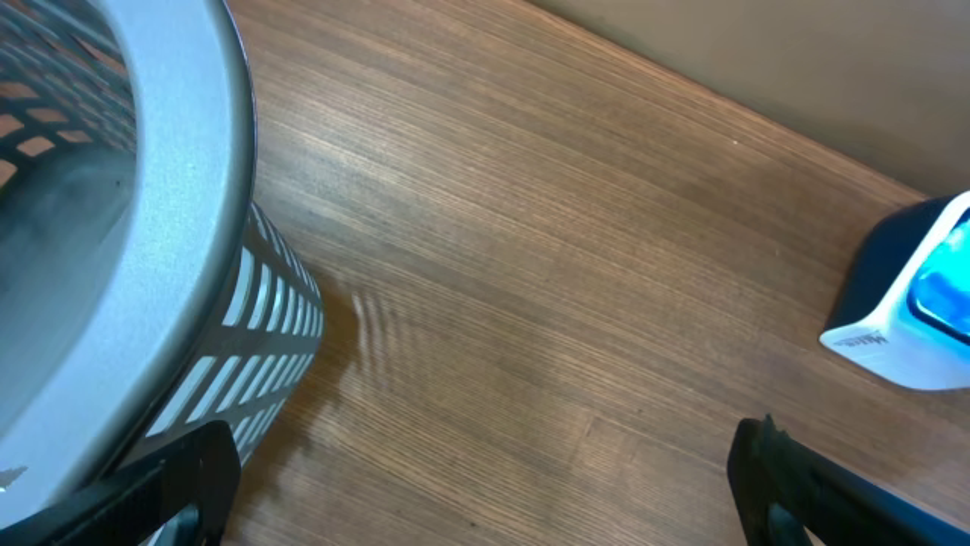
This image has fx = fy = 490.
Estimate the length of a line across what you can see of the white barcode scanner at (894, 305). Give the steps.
Real size ≈ 12.5 cm
Edges: (894, 214), (894, 381)
Size in pixels = 381 − 214 = 167 px
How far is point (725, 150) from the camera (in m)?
0.401
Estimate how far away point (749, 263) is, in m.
0.385
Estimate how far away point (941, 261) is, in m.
0.311
